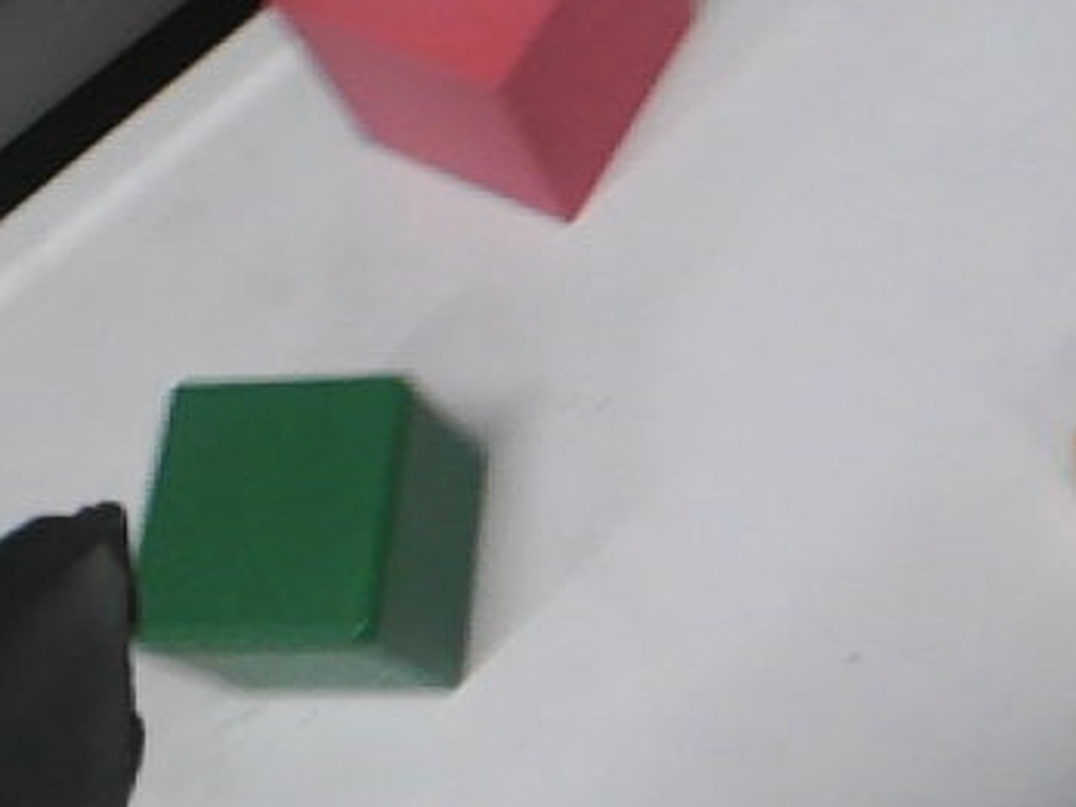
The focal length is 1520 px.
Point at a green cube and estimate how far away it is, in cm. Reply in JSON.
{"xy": [307, 555], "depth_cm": 27.0}
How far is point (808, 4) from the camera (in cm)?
35.4
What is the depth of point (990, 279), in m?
0.316
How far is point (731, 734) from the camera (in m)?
0.289
